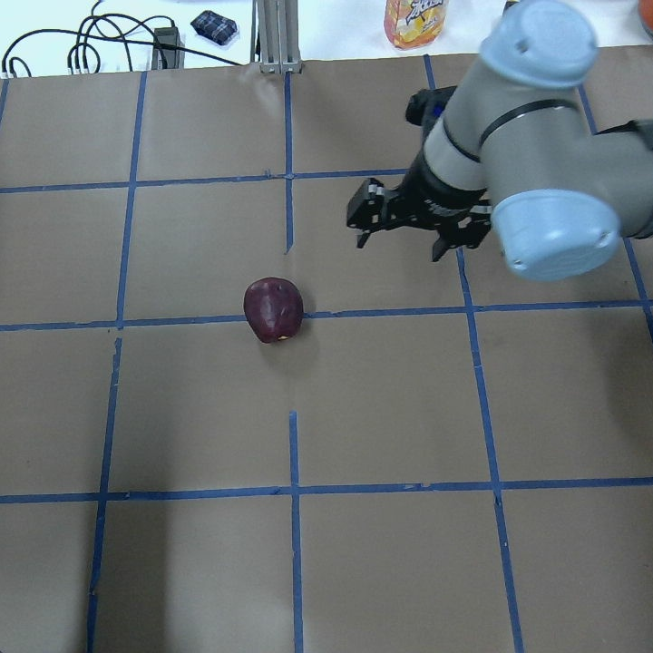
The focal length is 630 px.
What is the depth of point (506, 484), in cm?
77.6
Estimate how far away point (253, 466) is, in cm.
80.1
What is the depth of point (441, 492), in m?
0.774
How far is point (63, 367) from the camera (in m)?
0.871
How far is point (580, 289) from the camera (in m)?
0.873
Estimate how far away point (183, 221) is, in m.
0.957
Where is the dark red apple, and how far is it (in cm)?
(273, 307), 81.6 cm
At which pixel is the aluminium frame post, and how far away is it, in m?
(279, 50), 1.023 m
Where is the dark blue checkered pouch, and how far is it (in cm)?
(211, 25), 120.8 cm
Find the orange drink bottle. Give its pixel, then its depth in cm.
(406, 24), 113.6 cm
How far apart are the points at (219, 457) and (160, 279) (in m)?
0.278
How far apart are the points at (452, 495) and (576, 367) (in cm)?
24.3
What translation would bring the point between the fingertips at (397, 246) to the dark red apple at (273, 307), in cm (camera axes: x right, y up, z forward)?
-14.6, -6.9, 7.4
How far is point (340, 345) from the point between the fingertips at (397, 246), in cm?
17.9
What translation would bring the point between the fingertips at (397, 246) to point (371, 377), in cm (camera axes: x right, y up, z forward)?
-1.7, -16.2, 9.5
